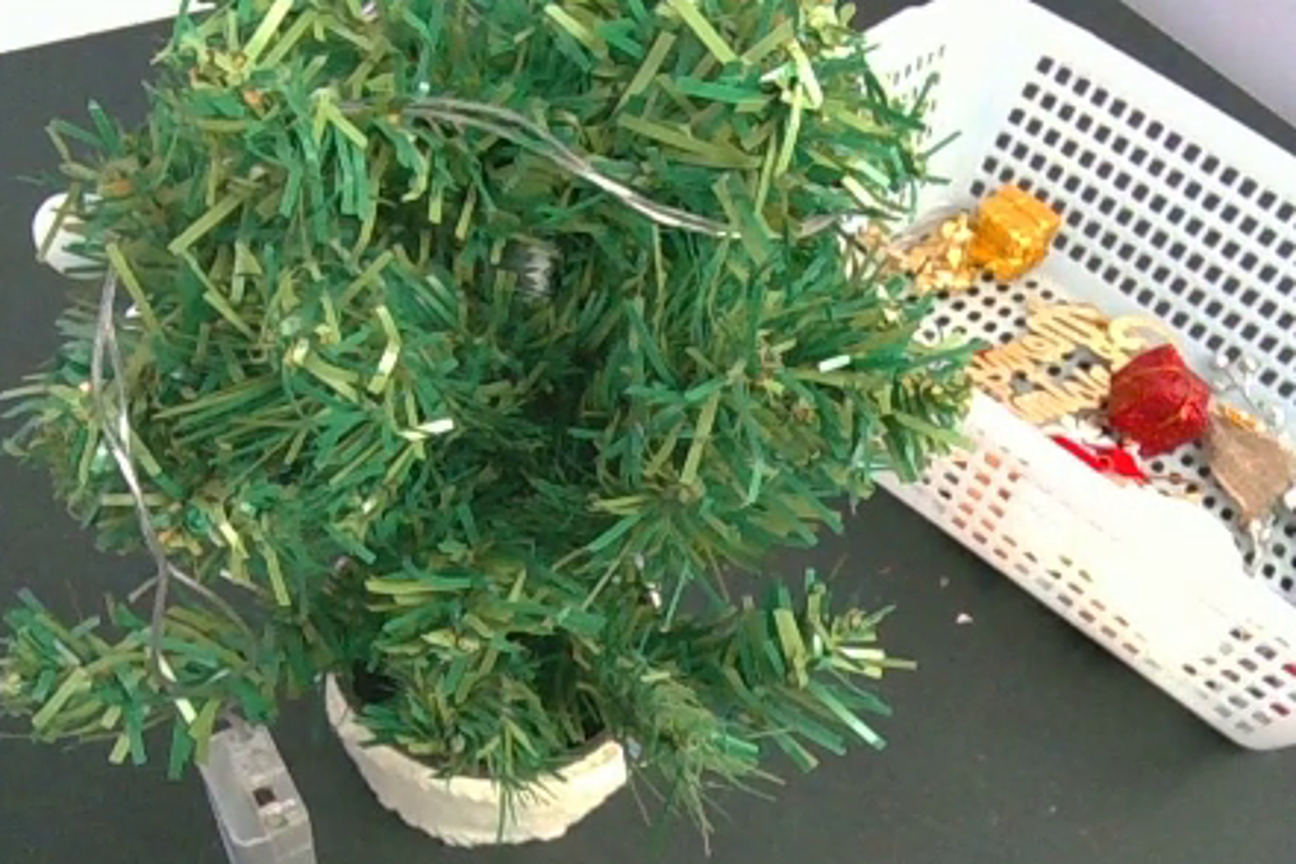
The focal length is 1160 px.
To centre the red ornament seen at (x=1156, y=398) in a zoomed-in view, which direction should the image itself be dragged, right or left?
Left
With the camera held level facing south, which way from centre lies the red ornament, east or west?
West
